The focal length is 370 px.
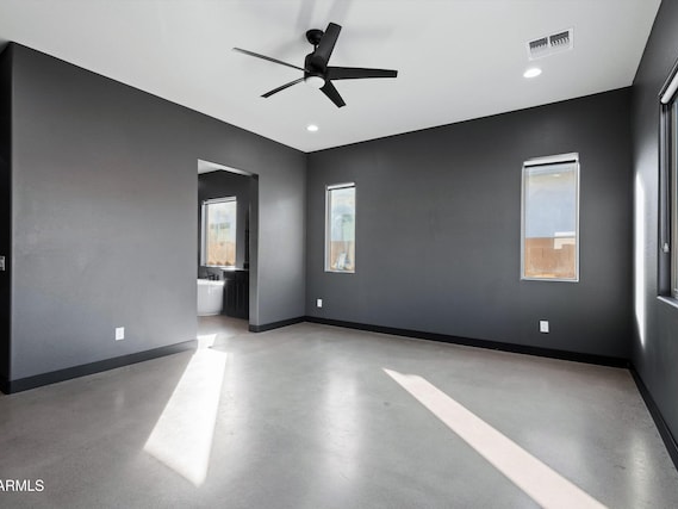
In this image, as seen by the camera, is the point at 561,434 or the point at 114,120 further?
the point at 114,120

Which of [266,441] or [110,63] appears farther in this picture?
[110,63]

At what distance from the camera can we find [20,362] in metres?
2.91

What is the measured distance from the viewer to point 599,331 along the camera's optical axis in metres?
3.71

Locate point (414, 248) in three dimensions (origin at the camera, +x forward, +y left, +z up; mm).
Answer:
(4940, -1009, 80)

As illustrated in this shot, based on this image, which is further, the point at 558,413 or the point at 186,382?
the point at 186,382

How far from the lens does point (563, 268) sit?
3.98 meters

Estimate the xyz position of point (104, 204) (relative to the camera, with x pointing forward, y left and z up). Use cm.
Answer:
(345, 220, 47)

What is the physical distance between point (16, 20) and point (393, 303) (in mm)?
4586

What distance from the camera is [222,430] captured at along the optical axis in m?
2.30

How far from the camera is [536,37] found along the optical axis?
2.78 m

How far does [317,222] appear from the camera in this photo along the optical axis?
5.91 m

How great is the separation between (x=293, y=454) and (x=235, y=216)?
5381 millimetres

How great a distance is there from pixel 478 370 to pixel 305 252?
10.9 feet

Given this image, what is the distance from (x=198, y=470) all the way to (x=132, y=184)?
2.89 metres

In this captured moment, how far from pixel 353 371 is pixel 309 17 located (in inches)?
116

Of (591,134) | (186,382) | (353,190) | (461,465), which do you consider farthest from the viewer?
(353,190)

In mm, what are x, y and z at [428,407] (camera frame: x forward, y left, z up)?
(2689, -654, -1116)

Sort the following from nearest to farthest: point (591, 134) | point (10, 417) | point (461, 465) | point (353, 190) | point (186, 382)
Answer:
point (461, 465) → point (10, 417) → point (186, 382) → point (591, 134) → point (353, 190)

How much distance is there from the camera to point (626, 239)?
3607 mm

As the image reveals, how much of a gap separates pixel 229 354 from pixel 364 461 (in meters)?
2.45

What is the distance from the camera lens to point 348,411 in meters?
2.60

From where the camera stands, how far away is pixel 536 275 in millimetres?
4126
